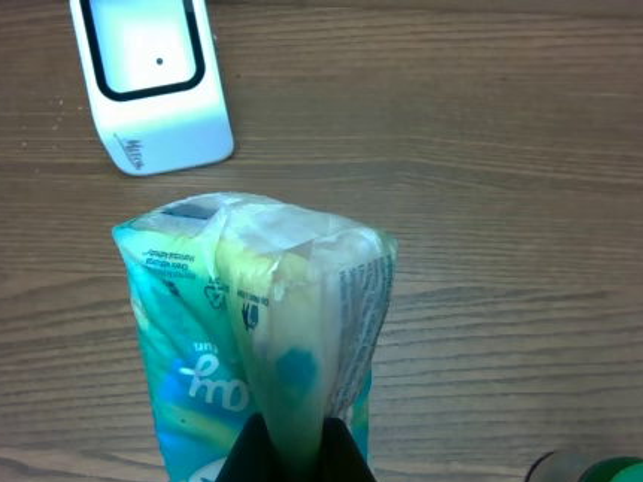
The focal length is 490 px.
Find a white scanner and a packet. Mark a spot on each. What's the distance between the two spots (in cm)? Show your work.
White scanner: at (143, 38), depth ≈ 32.0 cm
Packet: at (217, 320), depth ≈ 9.5 cm
Difference in the image plane ≈ 18.7 cm
Depth difference = 32.0 − 9.5 = 22.5 cm
Distance = √(difference in the image plane² + depth difference²) = √(18.7² + 22.5²) = 29.3 cm
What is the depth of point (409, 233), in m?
0.360
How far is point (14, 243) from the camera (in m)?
0.356
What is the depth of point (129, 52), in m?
0.319
